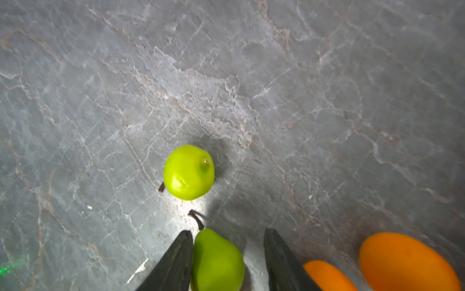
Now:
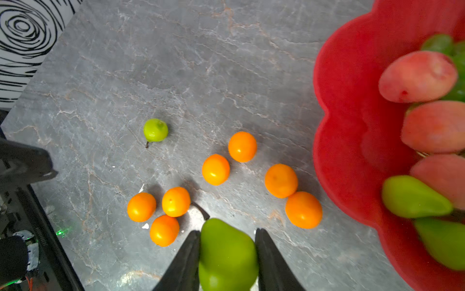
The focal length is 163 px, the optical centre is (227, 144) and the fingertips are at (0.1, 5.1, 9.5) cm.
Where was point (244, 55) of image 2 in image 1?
[418, 44]
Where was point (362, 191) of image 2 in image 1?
out of view
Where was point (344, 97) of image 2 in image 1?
out of view
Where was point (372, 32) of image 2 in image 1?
out of view
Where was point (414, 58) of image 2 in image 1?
out of view
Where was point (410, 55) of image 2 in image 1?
out of view
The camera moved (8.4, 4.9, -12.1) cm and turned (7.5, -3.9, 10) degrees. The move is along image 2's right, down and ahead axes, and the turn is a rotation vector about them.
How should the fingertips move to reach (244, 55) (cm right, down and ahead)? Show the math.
Same point in image 1: (418, 44)
Lens distortion: small
Corrected for the turn = (418, 44) rotated by (-7.5, 3.9, -10) degrees = (409, 33)
Shift in x = 409 - 244 = 165 px
Pixels from centre = 409 - 227 = 182 px
Depth = (focal length * move right - pixels from centre * move ahead) / shift = (163 * 8.4 - 182 * (-12.1)) / 165 = (1369.2 - (-2202.2)) / 165 = 3571.4 / 165 = 21.6 cm
Right of the camera ~ 2.2 cm
Down from the camera ~ -11.0 cm
From the fingertips = (right, down, depth) - fingertips = (2.2, -11.0, 21.6) - (0.1, 5.1, 9.5) = (2.1, -16.1, 12.1) cm
Between the fingers? no
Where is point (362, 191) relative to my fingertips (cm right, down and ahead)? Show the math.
Same point in image 1: out of view, so can't triangulate
Estimated depth ~ 14.1 cm
Right of the camera ~ 11.7 cm
Down from the camera ~ 3.8 cm
From the fingertips = (right, down, depth) - fingertips = (11.7, 3.8, 14.1) - (0.1, 5.1, 9.5) = (11.6, -1.3, 4.6) cm
Between the fingers? no
